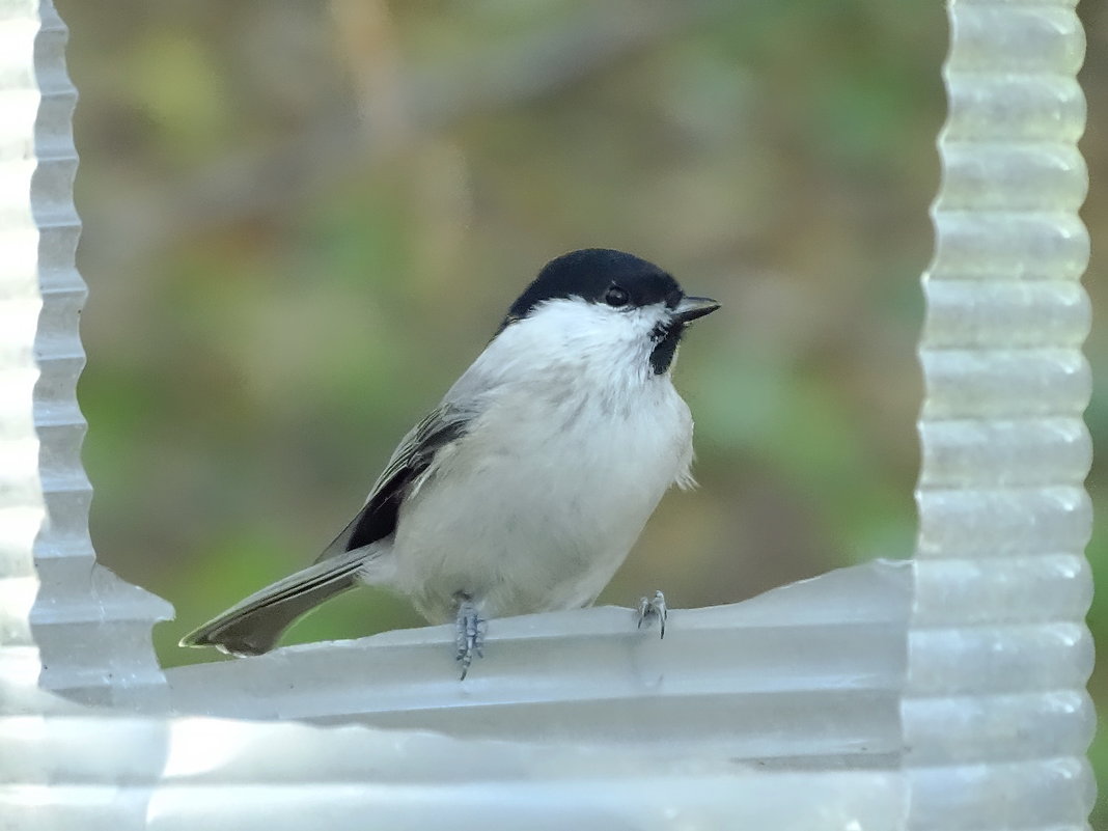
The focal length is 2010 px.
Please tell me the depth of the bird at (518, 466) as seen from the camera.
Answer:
34.6 centimetres.
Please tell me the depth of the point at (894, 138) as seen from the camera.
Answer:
46.3 centimetres.
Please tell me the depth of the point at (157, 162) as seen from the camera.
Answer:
48.9 centimetres.
